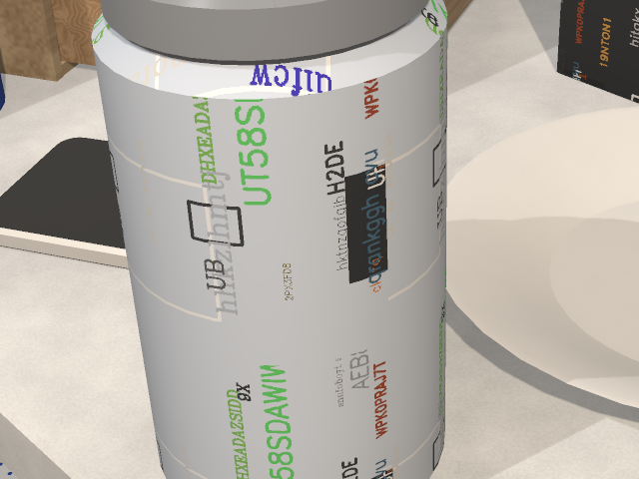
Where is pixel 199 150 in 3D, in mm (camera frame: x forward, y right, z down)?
(262, -25, -19)

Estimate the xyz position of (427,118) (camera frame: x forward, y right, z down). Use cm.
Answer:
(27.7, 2.4, -2.7)

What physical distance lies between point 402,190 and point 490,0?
1.204ft

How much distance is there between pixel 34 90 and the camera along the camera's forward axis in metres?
0.563

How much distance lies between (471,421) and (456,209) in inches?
3.46

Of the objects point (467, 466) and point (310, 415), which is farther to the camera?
point (467, 466)

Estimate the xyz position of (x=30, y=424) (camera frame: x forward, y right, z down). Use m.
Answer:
(0.372, -0.086, 0.055)

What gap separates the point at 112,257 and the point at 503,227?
135 mm

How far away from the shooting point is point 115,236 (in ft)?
1.450

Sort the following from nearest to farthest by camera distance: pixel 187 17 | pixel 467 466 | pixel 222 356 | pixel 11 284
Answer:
pixel 187 17, pixel 222 356, pixel 467 466, pixel 11 284

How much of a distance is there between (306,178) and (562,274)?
6.89 inches

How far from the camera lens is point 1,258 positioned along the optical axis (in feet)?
1.471

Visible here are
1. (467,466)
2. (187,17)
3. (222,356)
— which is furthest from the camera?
(467,466)

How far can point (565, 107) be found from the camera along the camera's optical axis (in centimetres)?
52.4

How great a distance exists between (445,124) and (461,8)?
31.1 centimetres

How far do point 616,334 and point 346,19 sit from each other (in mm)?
177

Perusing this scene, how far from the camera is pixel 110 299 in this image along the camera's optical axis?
0.424 meters

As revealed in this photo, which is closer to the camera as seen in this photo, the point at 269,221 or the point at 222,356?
the point at 269,221

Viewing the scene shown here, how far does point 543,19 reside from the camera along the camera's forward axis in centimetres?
60.0

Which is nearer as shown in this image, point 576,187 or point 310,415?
point 310,415

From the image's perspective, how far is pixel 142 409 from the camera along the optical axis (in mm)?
375

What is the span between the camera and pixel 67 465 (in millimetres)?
357

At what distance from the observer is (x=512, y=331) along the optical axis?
36.9 centimetres
